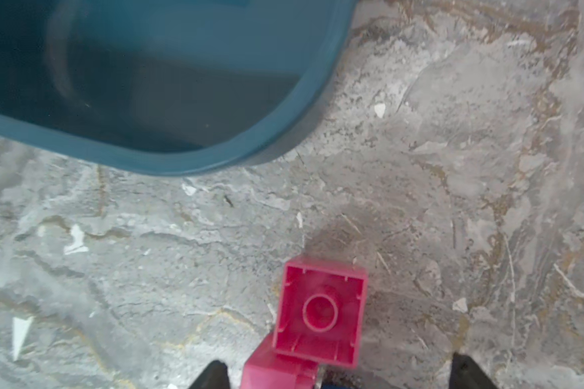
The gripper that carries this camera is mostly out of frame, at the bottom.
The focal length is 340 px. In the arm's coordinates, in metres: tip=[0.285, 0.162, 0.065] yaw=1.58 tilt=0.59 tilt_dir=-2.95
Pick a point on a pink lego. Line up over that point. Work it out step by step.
Pink lego: pixel (325, 288)
Spot straight below the gripper: (340, 339)
Error right in the picture ≈ -0.006 m
Error up in the picture ≈ 0.017 m
Picture right, in the arm's axes = (cos(yaw), sin(yaw)) = (cos(1.58), sin(1.58)) = (-0.009, 1.000)
Picture up, in the arm's axes = (-sin(yaw), cos(yaw)) = (-1.000, -0.009)
Move = error right × picture right + error up × picture up = -0.006 × (-0.009, 1.000) + 0.017 × (-1.000, -0.009) = (-0.017, -0.006) m
Goal = tip + move = (0.285, 0.162) + (-0.017, -0.006) = (0.268, 0.156) m
Length of the move = √((-0.017)² + (-0.006)²) = 0.018 m
Lined up before moving (within 0.02 m)? 0.018 < 0.02, so yes
